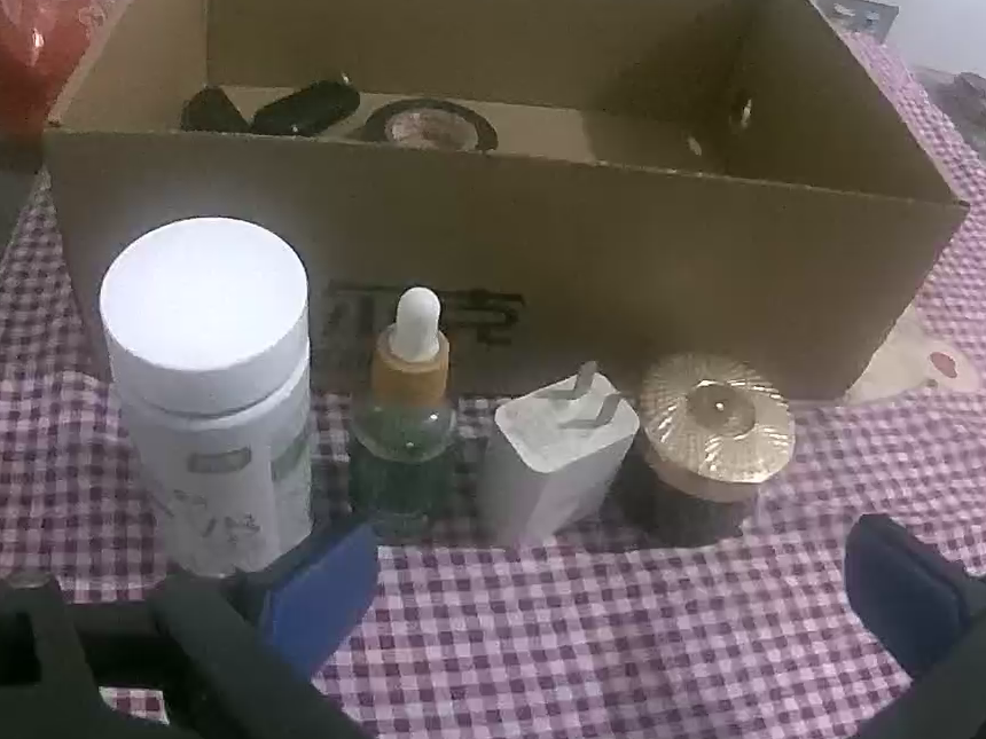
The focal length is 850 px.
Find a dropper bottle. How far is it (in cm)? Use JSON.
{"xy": [402, 426], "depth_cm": 24.4}
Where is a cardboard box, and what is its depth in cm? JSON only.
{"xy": [695, 235], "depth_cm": 29.2}
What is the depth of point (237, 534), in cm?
23.1
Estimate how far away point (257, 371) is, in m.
0.19
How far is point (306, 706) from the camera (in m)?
0.07
